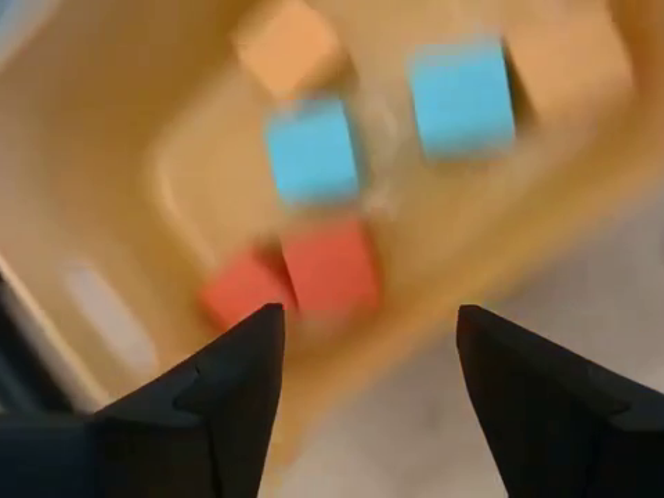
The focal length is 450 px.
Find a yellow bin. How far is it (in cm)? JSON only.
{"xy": [109, 111], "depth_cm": 16.6}
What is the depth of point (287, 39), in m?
0.154
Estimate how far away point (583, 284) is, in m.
0.174
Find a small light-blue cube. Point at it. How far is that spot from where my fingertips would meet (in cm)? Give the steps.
Where the fingertips would meet: at (371, 331), depth ≈ 11.0 cm
Small light-blue cube: at (309, 137), depth ≈ 15.5 cm
Forward = object depth − fingertip depth = 15.5 − 11.0 = 4.5 cm
Right of the fingertips ≈ -1.7 cm
Down from the fingertips ≈ -5.9 cm
Distance = √(forward² + right² + down²) = √(4.5² + (-1.7)² + (-5.9)²) = 7.6 cm
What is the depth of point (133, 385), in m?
0.140
